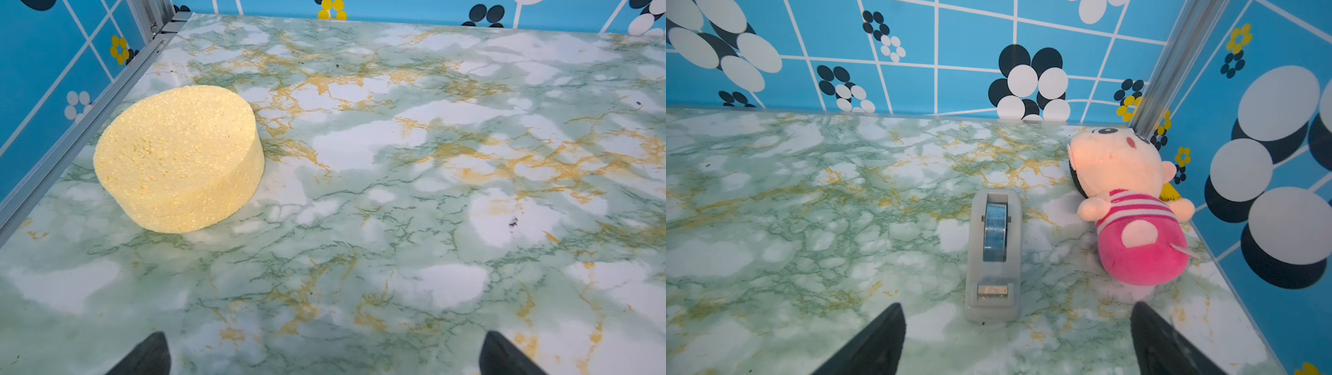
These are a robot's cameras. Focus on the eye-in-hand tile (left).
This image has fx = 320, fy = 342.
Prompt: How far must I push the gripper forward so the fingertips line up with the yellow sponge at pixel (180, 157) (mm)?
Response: 119

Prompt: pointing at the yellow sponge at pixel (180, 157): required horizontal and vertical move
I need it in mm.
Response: left 86; up 3

